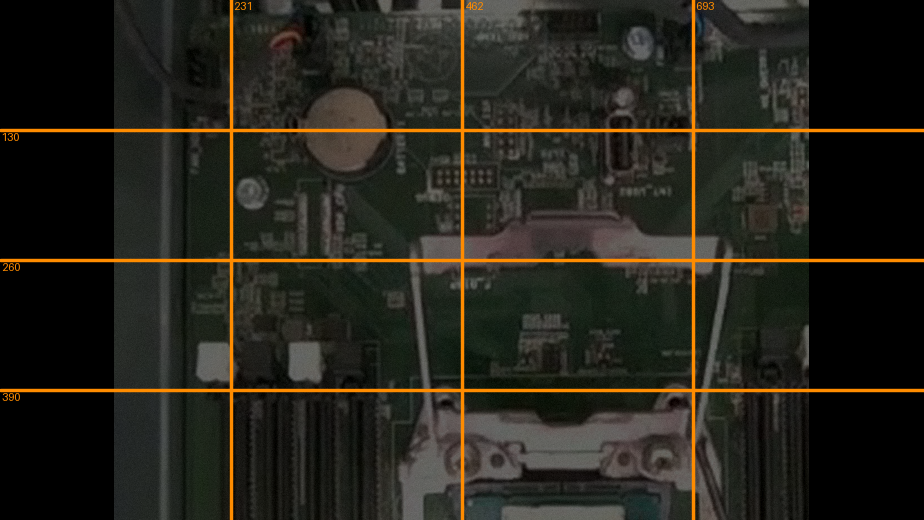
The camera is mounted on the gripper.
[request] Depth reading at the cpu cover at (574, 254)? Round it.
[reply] approximately 21 cm
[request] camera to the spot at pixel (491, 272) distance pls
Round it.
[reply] approximately 21 cm
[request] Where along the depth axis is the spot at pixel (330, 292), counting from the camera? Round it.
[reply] approximately 22 cm
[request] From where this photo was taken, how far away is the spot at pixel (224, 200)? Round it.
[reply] approximately 22 cm
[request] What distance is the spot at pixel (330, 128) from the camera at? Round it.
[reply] approximately 21 cm
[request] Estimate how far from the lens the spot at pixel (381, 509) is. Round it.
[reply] approximately 21 cm
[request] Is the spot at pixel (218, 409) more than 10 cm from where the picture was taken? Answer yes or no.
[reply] yes
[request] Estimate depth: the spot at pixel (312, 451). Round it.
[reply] approximately 21 cm
